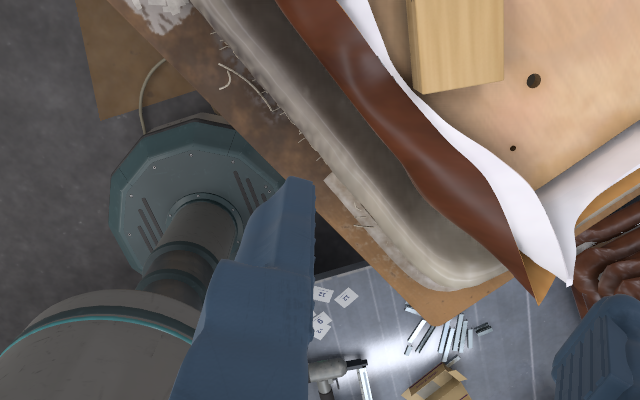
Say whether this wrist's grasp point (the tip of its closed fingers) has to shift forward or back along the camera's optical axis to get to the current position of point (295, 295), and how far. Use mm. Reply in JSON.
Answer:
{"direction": "back", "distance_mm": 62}

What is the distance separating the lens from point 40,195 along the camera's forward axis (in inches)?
51.83

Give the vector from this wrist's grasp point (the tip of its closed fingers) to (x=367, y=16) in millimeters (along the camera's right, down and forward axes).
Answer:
(44, -158, 216)

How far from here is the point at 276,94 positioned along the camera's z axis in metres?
0.43

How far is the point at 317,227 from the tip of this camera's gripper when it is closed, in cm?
124.7

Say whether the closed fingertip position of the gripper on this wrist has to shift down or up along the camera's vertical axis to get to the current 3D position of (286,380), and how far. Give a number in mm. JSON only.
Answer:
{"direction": "down", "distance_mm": 20}

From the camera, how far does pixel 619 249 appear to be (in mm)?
934

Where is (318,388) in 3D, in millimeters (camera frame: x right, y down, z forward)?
(-4, 476, 1133)

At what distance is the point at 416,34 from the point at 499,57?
0.235ft

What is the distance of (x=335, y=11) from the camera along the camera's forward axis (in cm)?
35.6

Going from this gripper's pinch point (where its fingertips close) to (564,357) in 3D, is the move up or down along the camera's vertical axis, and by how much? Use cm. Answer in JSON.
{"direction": "down", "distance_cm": 4.2}

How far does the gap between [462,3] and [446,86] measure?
2.52 inches

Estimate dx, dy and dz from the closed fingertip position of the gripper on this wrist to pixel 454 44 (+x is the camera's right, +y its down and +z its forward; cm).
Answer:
(11.4, -13.4, 21.3)

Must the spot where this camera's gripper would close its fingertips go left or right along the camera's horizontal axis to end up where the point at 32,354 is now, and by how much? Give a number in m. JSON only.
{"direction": "left", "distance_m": 0.308}

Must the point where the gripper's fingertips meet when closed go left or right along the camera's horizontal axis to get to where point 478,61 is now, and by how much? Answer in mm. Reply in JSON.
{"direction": "right", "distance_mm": 136}

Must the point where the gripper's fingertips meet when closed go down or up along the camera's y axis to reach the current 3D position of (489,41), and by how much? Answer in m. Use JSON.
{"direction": "up", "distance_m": 0.137}

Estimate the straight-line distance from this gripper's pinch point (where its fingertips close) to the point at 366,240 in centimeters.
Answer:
39.6

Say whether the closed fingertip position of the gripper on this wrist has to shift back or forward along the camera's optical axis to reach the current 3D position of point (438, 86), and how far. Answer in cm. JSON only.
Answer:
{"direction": "forward", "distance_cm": 22.5}

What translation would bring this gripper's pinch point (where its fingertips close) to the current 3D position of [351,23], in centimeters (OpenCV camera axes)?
(3.1, -15.1, 21.2)

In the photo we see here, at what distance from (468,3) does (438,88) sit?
68 mm
